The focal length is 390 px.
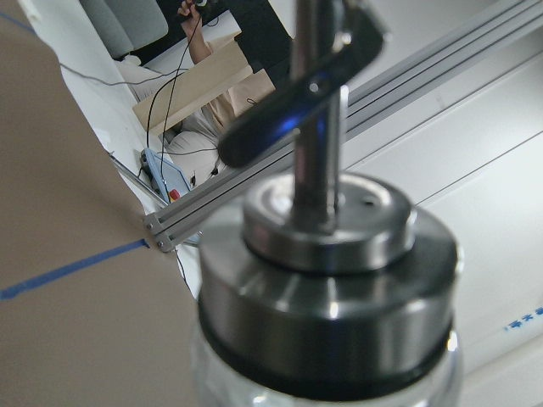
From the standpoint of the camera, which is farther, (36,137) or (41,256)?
(36,137)

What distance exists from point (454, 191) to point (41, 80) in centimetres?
237.8

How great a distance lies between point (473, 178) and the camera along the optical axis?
242.8 centimetres

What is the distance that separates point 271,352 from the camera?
0.127m

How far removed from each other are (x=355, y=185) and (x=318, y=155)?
3.0 centimetres

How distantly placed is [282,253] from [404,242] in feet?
0.141

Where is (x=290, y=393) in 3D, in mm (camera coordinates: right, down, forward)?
(6, 63, 129)

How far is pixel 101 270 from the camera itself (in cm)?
46.7

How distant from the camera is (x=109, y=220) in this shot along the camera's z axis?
543 millimetres

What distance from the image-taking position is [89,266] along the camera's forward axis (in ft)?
1.479

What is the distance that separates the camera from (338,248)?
0.128m

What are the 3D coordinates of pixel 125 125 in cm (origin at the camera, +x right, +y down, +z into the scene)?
(-42.2, -22.3, 113.1)

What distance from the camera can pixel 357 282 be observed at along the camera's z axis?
5.05 inches

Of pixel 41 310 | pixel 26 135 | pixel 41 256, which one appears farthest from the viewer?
pixel 26 135

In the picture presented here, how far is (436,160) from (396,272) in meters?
2.520

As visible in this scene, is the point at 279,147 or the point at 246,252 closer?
the point at 246,252

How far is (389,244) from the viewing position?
133 mm

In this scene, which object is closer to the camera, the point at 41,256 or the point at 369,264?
the point at 369,264

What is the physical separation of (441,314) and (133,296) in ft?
1.447

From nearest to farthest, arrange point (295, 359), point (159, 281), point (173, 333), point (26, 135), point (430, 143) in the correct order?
point (295, 359)
point (26, 135)
point (173, 333)
point (159, 281)
point (430, 143)

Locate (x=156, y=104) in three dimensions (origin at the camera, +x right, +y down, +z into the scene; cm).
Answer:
(-37.2, -31.3, 125.8)

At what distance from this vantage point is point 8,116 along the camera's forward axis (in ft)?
1.529

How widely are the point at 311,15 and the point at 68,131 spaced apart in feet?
1.826
